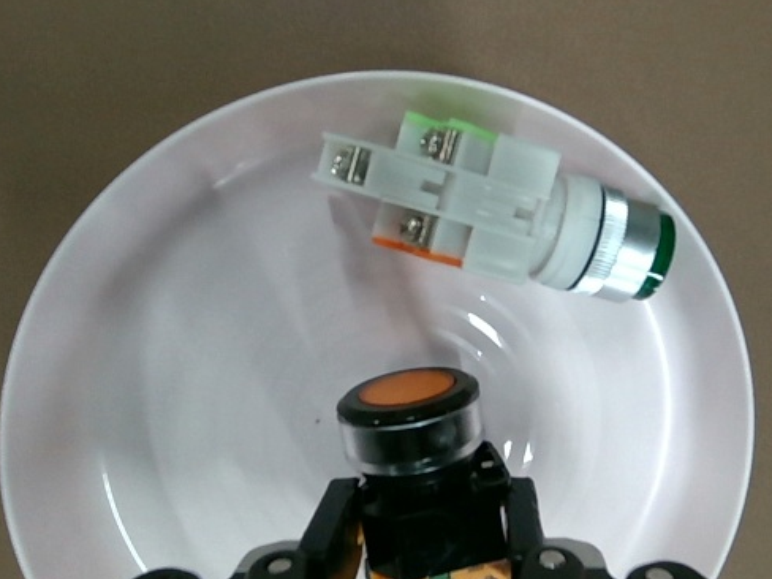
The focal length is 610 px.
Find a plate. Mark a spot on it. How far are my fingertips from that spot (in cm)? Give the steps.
Where the fingertips would meet: pixel (430, 510), depth ≈ 16.4 cm
Plate: pixel (219, 296), depth ≈ 15.4 cm
Ahead = object depth − fingertip depth = 15.4 − 16.4 = -1.0 cm
Right of the fingertips ≈ -5.3 cm
Down from the fingertips ≈ -5.7 cm
Total distance = √(ahead² + right² + down²) = √((-1.0)² + (-5.3)² + (-5.7)²) = 7.8 cm
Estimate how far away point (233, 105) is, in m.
0.136
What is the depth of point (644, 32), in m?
0.164
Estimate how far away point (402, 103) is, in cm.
14.1
